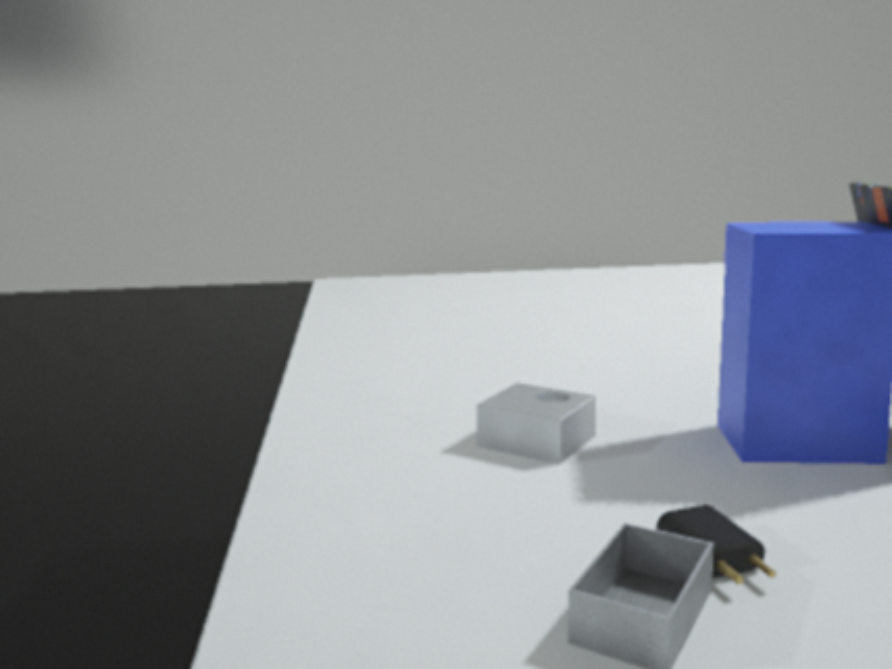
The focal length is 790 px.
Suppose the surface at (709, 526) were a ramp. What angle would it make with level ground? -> Approx. 0 deg.
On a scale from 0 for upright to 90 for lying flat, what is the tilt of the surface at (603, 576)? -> Approx. 1 deg.
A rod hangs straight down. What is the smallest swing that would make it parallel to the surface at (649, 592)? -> Approx. 90 deg.
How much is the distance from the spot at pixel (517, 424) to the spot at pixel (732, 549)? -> Approx. 192 mm.
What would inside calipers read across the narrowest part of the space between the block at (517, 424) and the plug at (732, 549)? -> Approx. 115 mm.
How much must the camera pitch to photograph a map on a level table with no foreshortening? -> Approx. 76 deg.
